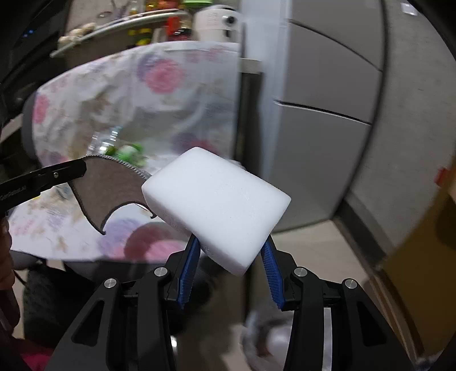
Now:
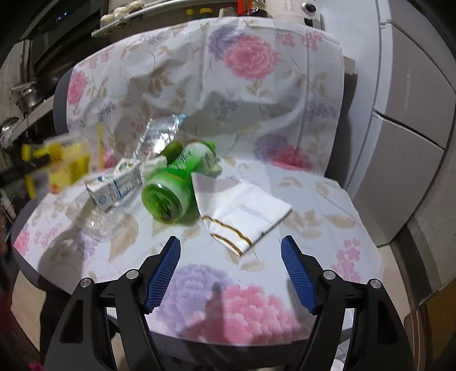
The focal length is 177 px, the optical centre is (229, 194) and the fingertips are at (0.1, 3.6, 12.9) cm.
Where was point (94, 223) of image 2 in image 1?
[60, 207]
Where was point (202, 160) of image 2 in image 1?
[130, 158]
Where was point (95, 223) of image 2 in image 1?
[61, 207]
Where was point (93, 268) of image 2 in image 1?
[61, 233]
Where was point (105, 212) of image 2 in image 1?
[67, 198]
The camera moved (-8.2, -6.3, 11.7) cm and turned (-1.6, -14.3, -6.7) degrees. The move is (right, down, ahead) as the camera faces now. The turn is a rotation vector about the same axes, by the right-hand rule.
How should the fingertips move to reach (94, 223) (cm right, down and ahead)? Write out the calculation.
In image 1: (60, 207)
Lens distortion: too large to triangulate
Depth ≈ 21.5 cm
Right of the camera ≈ -21.4 cm
Down from the camera ≈ 4.5 cm
From the fingertips = (right, down, depth) - fingertips = (-21.4, 4.5, 21.5) - (0.1, 3.6, 12.9) = (-21.5, 0.9, 8.6) cm
Would closing now pinch that exact spot? no
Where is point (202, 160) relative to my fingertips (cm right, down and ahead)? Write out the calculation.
In image 1: (130, 158)
Lens distortion: too large to triangulate
Depth ≈ 28.4 cm
Right of the camera ≈ -4.4 cm
Down from the camera ≈ -5.6 cm
From the fingertips = (right, down, depth) - fingertips = (-4.4, -5.6, 28.4) - (0.1, 3.6, 12.9) = (-4.5, -9.2, 15.5) cm
Would closing now pinch that exact spot? no
